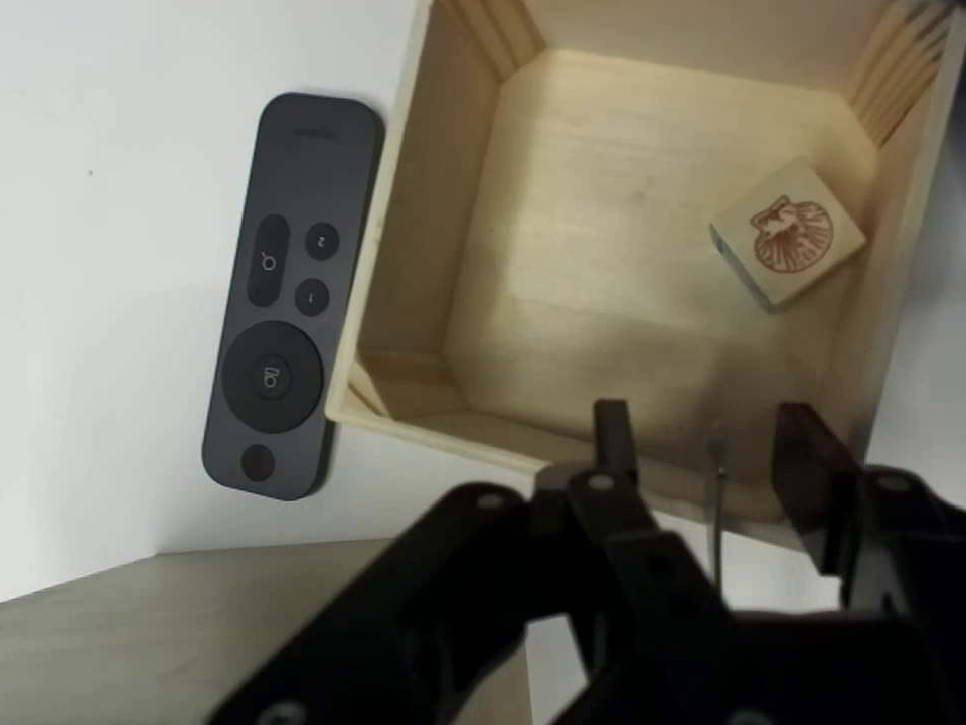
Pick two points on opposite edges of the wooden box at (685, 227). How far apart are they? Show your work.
Physical size: about 13.0 cm
Endpoints: (384, 152), (904, 282)
Size in the image = sqrt((904 - 384)^2 + (282 - 152)^2) = 536 px
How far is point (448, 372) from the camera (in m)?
0.243
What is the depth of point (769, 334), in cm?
22.6
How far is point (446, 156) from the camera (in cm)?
21.7
